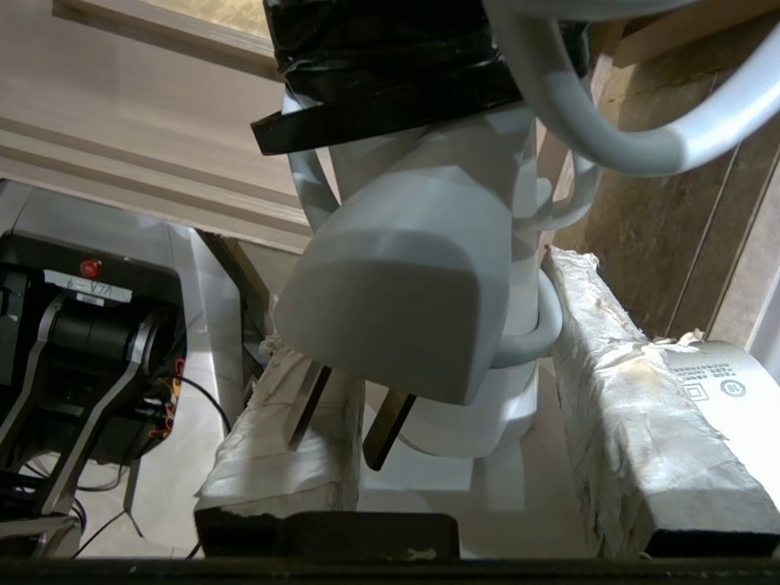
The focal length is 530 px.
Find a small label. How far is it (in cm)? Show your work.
Location: (65, 281)
Endpoints: (44, 275), (131, 298)
Apparent size = √((131 − 44)² + (298 − 275)²) = 90 px
Actual size ≈ 12.8 cm
Depth = focal length × actual size / apparent size = 530 × 12.8 / 90 = 75.4 cm
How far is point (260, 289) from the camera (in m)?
0.922
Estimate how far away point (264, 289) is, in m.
0.951
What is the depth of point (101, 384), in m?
0.887
